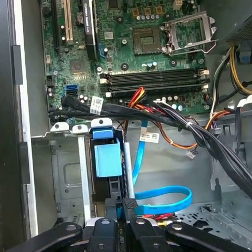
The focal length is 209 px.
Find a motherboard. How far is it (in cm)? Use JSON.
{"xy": [149, 53], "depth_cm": 31.6}
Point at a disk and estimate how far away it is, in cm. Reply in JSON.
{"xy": [109, 160], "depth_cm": 16.9}
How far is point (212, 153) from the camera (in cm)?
23.6
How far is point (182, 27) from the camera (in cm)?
31.9
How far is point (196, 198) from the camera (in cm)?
32.4
